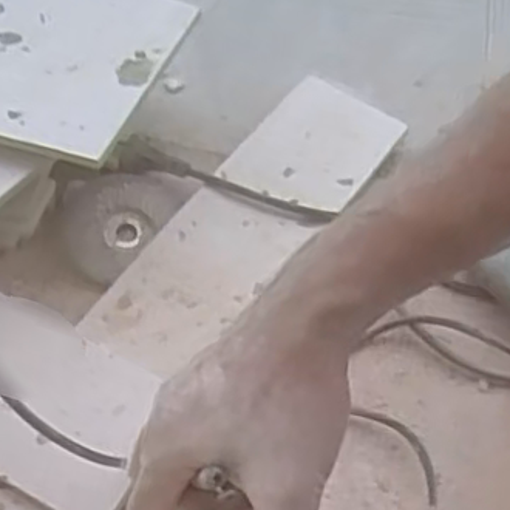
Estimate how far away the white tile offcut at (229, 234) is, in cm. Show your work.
Edges: (117, 351), (365, 102)
Real span ~ 27.0 cm
Span in pixels = sqrt((365 - 117)**2 + (351 - 102)**2) = 351 px
Focal length ~ 930 px
Depth = focal length * real span / span in pixels = 930 * 27.0 / 351 = 71.5 cm
